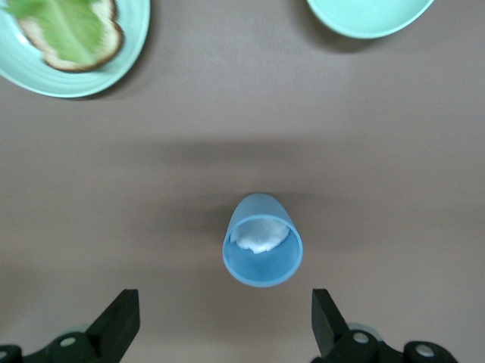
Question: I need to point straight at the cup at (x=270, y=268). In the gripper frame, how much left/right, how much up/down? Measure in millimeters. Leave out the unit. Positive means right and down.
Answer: +38, +45

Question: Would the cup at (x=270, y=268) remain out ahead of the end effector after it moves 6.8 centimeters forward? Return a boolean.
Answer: true

